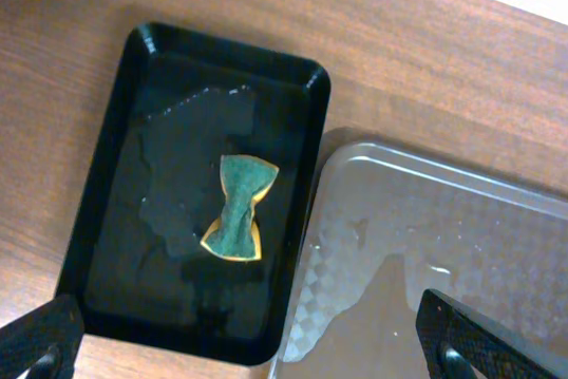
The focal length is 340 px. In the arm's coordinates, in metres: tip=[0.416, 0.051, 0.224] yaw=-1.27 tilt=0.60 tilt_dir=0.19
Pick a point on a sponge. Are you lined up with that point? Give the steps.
Sponge: at (231, 240)
Going straight down, the gripper lands at: (233, 261)
Gap right in the image ≈ -0.002 m
Gap up in the image ≈ 0.018 m
Image right, in the arm's axes = (cos(yaw), sin(yaw)) = (cos(-1.27), sin(-1.27)) = (0.296, -0.955)
Image up, in the arm's axes = (-sin(yaw), cos(yaw)) = (0.955, 0.296)
Move = gap right · image right + gap up · image up = -0.002 · (0.296, -0.955) + 0.018 · (0.955, 0.296) = (0.017, 0.007) m
New position = tip + move = (0.416, 0.051) + (0.017, 0.007) = (0.433, 0.058) m
Length of the move = √(0.017² + 0.007²) = 0.018 m
Lined up (within 0.02 m)? 0.018 < 0.02, so yes
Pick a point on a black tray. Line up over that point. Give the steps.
Black tray: at (214, 97)
Going straight down, the gripper lands at: (233, 261)
Gap right in the image ≈ -0.021 m
Gap up in the image ≈ 0.159 m
Image right, in the arm's axes = (cos(yaw), sin(yaw)) = (cos(-1.27), sin(-1.27)) = (0.296, -0.955)
Image up, in the arm's axes = (-sin(yaw), cos(yaw)) = (0.955, 0.296)
Move = gap right · image right + gap up · image up = -0.021 · (0.296, -0.955) + 0.159 · (0.955, 0.296) = (0.146, 0.067) m
New position = tip + move = (0.416, 0.051) + (0.146, 0.067) = (0.562, 0.118) m
Length of the move = √(0.146² + 0.067²) = 0.161 m
Already lined up (within 0.02 m)? 0.161 ≥ 0.02, so no
